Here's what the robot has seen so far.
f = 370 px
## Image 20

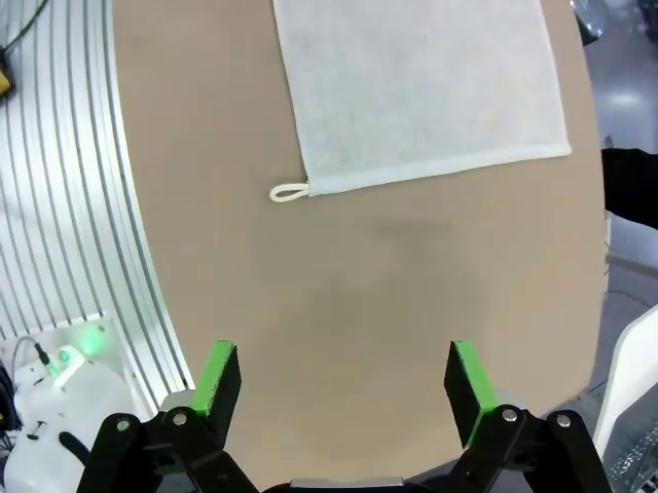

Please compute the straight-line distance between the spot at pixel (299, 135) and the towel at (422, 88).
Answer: 0.140 m.
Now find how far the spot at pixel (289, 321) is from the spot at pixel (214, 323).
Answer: 0.076 m.
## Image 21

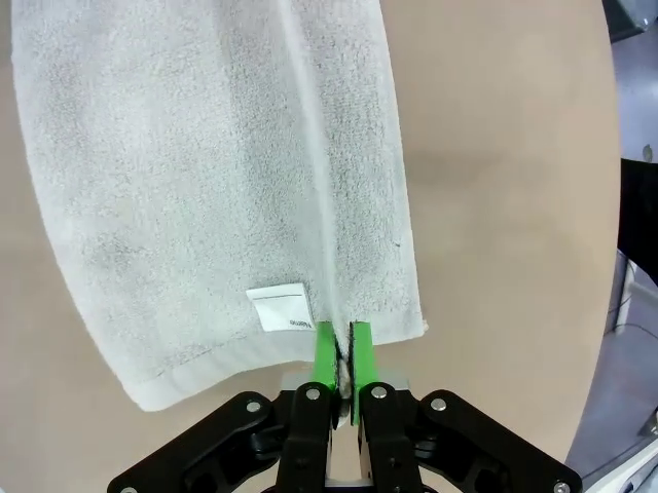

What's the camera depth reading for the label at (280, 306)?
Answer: 0.185 m.
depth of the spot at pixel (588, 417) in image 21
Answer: 1.336 m.
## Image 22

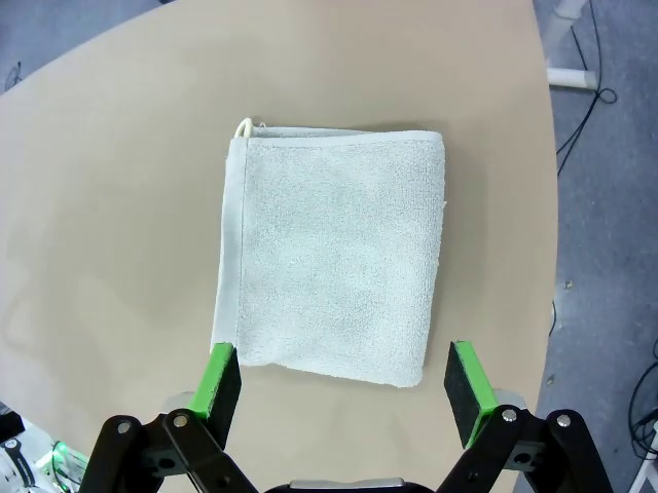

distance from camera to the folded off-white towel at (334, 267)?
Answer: 0.270 m.
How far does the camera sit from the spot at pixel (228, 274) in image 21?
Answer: 0.178 m.
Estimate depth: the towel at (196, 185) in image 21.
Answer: 0.162 m.
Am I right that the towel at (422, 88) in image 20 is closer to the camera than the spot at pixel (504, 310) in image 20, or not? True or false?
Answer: True.
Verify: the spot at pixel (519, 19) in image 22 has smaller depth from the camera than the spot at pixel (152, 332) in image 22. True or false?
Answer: True.
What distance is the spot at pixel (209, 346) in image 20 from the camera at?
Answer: 0.362 m.
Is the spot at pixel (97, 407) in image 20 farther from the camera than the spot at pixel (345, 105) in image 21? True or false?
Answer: True.
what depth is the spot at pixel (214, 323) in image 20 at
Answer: 0.358 m.
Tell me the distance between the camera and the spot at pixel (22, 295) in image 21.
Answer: 0.168 m.
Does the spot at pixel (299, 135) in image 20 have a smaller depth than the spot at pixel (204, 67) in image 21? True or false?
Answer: False.
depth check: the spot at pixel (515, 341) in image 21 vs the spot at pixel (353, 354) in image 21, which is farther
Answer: The spot at pixel (515, 341) in image 21.
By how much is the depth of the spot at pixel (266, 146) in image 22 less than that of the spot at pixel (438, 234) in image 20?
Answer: 0.109 m.
